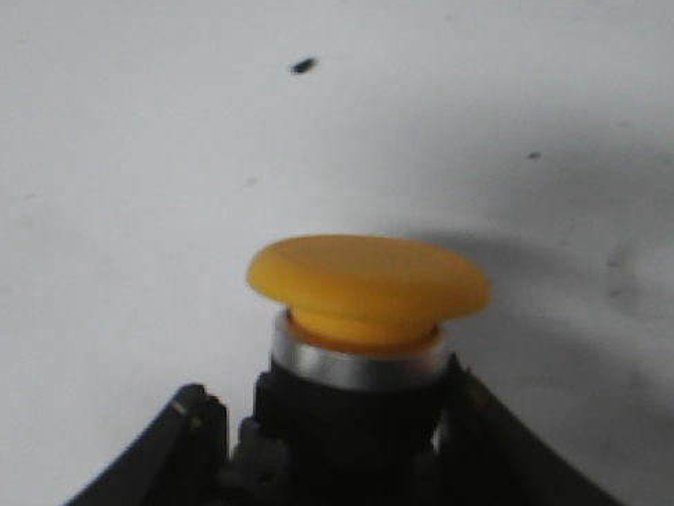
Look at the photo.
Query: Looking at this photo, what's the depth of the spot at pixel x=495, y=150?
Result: Roughly 6.3 inches.
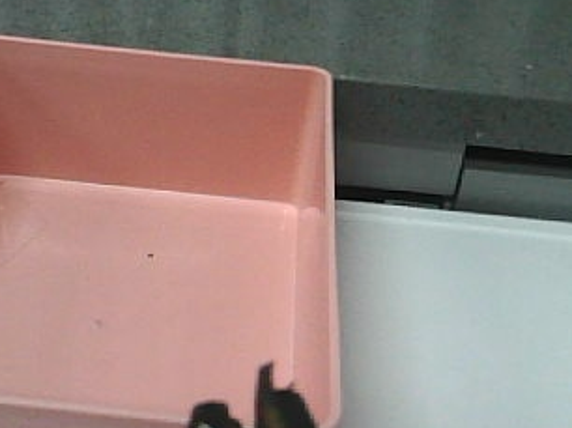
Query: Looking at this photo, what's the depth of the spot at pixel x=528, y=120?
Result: Roughly 24.1 inches.
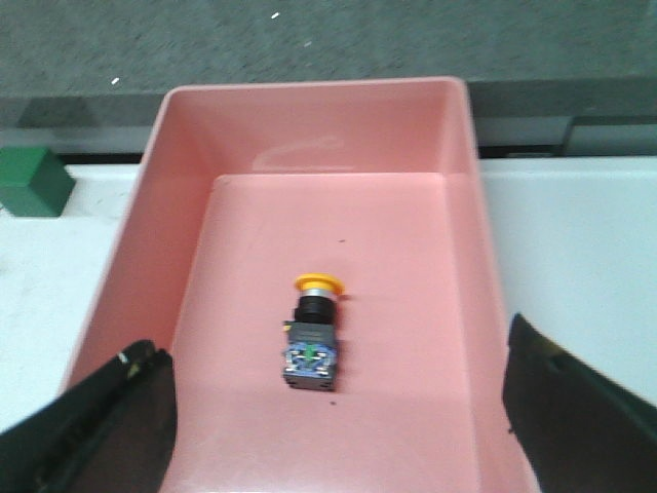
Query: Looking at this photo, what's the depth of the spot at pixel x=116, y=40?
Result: Roughly 18.9 inches.
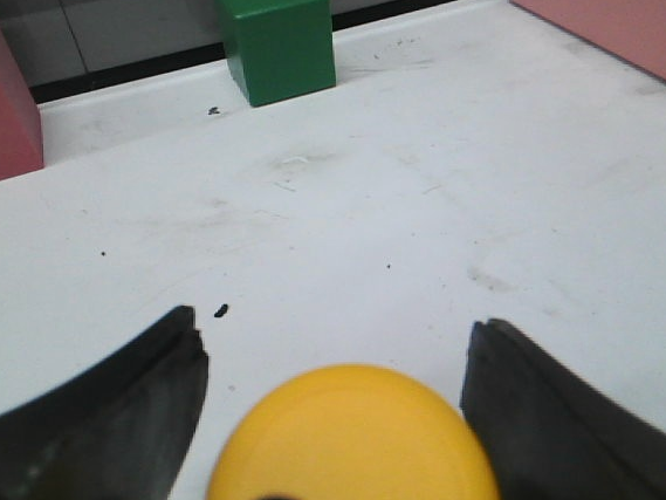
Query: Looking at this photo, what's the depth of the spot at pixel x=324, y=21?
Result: Roughly 11.1 inches.
